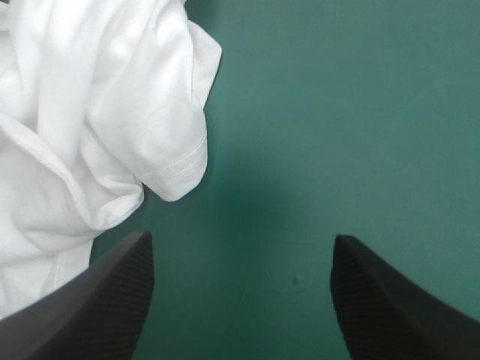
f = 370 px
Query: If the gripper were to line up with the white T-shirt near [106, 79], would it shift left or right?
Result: Left
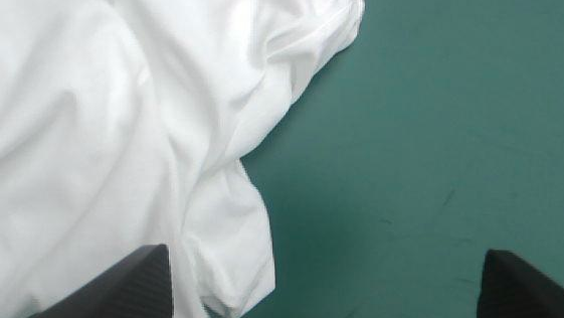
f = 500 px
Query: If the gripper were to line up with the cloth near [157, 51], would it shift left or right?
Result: Left
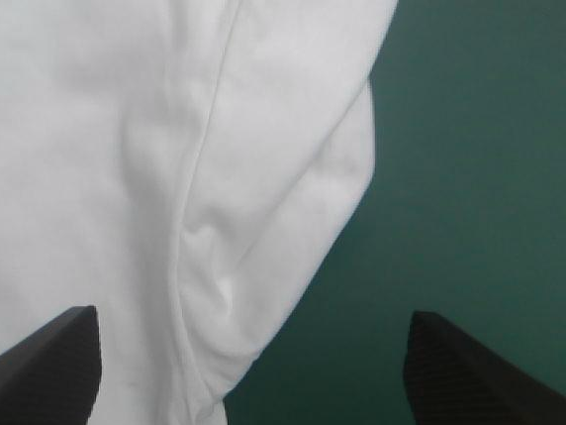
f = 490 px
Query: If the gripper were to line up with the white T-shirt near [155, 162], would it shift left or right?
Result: Left
